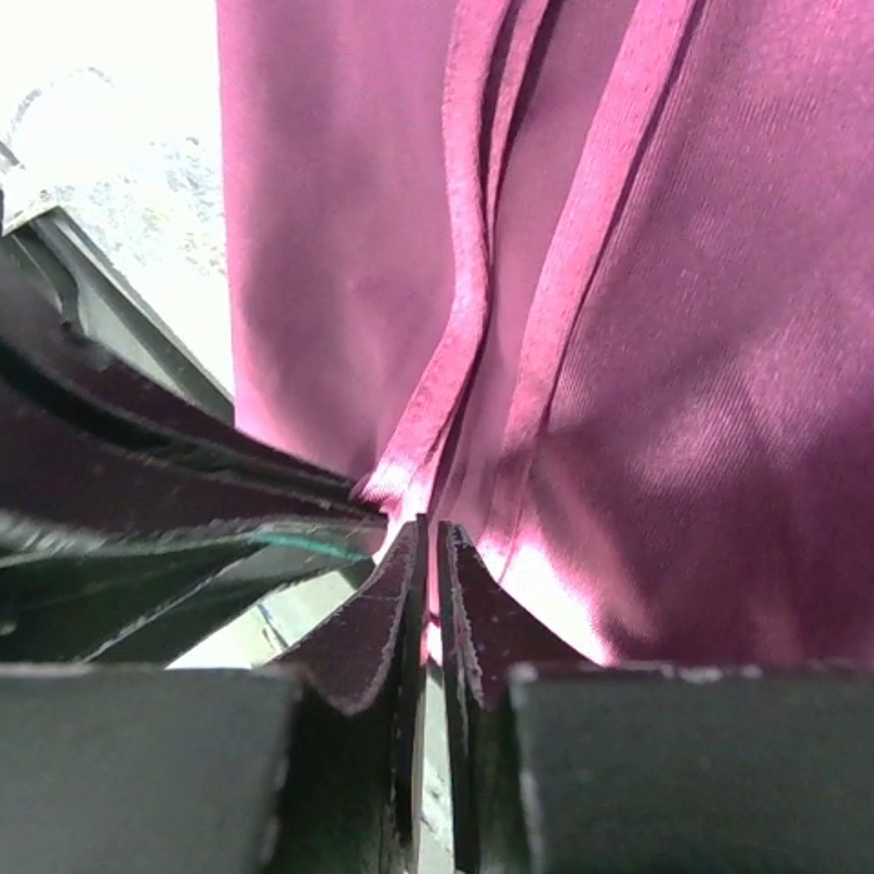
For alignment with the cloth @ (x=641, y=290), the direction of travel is right.
